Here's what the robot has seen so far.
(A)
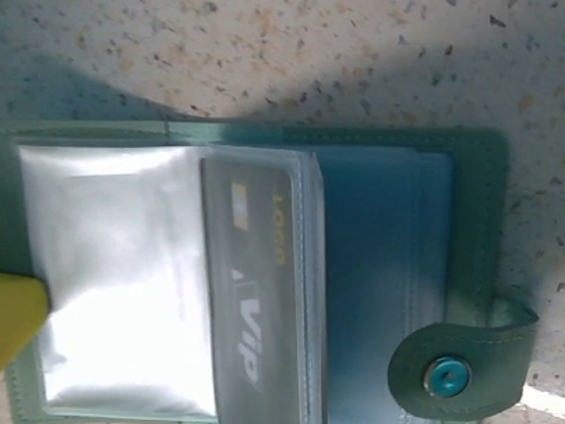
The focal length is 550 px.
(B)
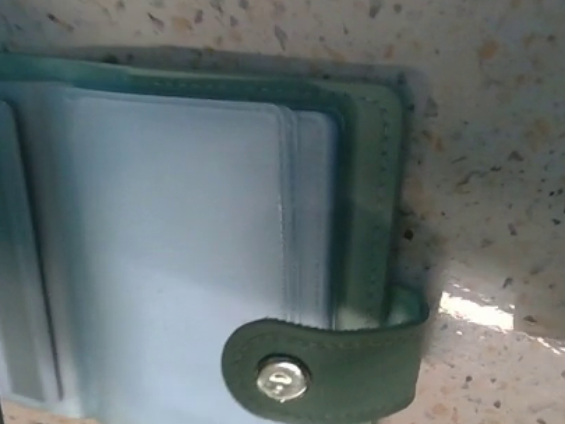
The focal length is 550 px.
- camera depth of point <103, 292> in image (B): 136 mm
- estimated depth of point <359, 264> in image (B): 111 mm
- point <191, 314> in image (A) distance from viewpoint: 175 mm
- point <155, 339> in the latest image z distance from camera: 134 mm
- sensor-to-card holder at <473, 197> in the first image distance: 133 mm
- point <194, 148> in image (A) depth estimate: 167 mm
